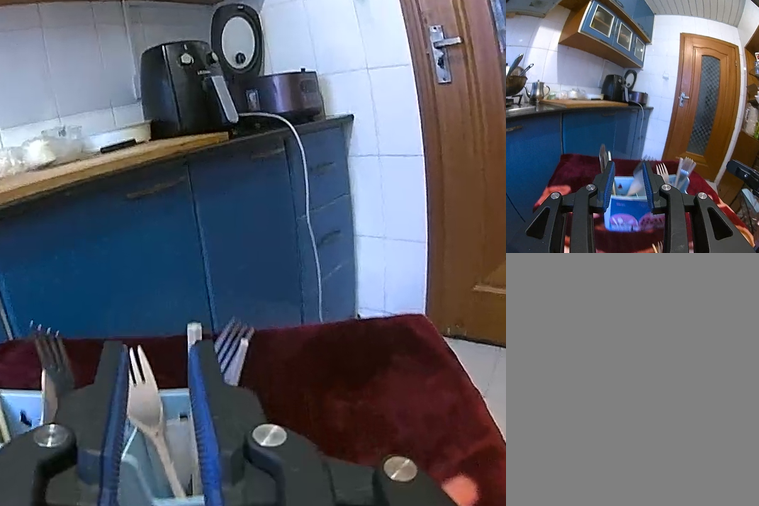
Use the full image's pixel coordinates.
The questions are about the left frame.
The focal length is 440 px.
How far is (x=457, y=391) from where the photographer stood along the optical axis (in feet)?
1.191

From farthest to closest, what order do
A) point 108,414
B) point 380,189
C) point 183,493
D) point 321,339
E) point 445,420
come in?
1. point 380,189
2. point 321,339
3. point 445,420
4. point 183,493
5. point 108,414

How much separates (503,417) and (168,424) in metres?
1.164

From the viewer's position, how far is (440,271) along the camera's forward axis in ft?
4.606

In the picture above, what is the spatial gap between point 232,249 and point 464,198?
78.6 centimetres

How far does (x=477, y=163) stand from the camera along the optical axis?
121.4cm

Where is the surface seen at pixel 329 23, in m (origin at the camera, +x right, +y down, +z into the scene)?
(0.304, -0.786, 1.353)

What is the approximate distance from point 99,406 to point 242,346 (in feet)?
0.509

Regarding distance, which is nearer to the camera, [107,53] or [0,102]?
[0,102]

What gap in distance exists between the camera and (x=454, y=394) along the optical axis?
360 millimetres

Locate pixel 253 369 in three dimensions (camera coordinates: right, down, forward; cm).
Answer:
(0.4, 12.5, 45.7)

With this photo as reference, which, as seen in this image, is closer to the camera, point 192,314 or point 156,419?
point 156,419

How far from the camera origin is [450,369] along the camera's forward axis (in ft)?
1.302

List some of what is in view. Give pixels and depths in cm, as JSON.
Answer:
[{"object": "red-clothed table", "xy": [353, 390], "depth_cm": 40.1}, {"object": "pale fork", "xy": [149, 418], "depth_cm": 25.3}]

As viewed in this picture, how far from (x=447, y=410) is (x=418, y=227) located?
1188mm

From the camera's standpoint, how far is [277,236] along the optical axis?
1.208 m

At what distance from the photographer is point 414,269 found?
4.917ft

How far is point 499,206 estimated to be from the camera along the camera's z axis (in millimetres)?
1213
